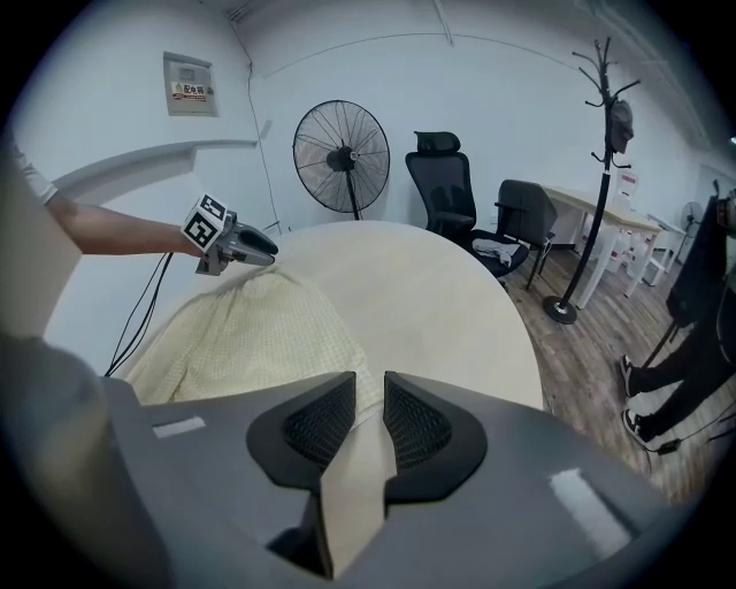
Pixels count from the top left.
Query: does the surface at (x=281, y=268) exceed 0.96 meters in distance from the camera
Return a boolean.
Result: false
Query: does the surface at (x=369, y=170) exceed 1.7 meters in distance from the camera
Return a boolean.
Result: false
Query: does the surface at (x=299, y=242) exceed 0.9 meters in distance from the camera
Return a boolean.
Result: false
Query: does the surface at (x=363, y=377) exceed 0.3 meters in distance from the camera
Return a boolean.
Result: false
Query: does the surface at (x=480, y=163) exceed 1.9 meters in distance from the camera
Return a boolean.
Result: false
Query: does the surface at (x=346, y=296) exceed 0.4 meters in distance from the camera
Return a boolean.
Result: false
